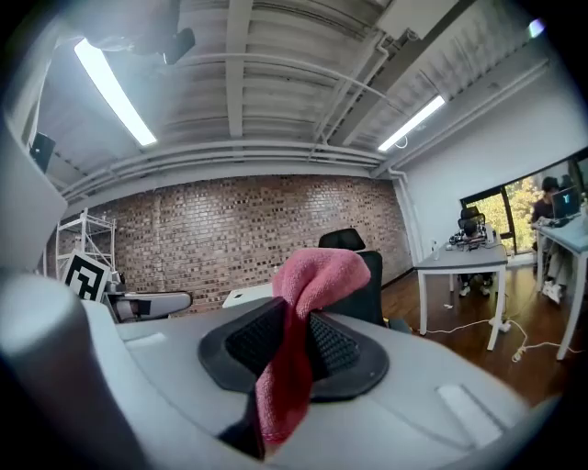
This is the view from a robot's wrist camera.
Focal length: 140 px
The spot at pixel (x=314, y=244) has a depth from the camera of 210cm.
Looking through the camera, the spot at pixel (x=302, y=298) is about 10cm away.
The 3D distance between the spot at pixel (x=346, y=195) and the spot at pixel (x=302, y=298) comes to 267cm.
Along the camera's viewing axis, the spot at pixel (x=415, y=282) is 214cm out.
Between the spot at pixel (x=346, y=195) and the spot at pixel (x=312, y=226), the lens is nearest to the spot at pixel (x=312, y=226).
